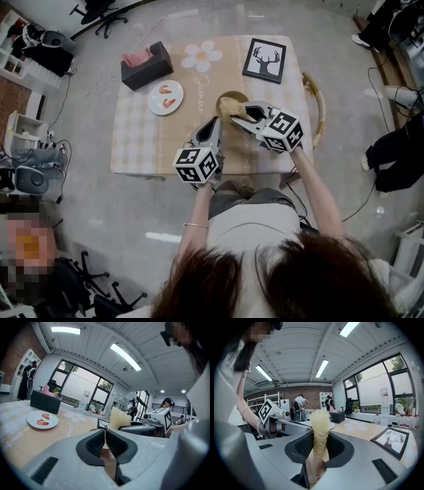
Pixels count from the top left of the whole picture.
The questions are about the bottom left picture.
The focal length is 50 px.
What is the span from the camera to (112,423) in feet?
0.429

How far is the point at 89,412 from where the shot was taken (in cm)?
254.6

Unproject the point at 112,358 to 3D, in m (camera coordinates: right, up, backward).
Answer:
(0.340, 1.953, -1.661)

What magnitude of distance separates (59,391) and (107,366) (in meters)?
2.848

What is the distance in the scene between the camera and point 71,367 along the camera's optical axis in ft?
6.739

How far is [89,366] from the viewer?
88.38 inches

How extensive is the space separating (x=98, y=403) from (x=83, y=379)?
1.629m

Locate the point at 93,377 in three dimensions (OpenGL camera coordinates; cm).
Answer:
(-70.4, 165.7, -271.4)

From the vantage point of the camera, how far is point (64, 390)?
2.146 metres

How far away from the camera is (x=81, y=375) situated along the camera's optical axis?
2414 mm

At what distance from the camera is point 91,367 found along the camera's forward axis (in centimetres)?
228.8

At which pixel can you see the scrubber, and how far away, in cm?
(118,419), 12.4 cm

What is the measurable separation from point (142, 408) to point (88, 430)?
629.1 cm

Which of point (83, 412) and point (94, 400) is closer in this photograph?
point (83, 412)

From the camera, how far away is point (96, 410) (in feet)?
9.511

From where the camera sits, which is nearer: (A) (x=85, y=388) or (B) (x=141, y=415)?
(A) (x=85, y=388)

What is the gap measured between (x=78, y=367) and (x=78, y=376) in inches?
24.25

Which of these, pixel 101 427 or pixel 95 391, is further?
pixel 95 391
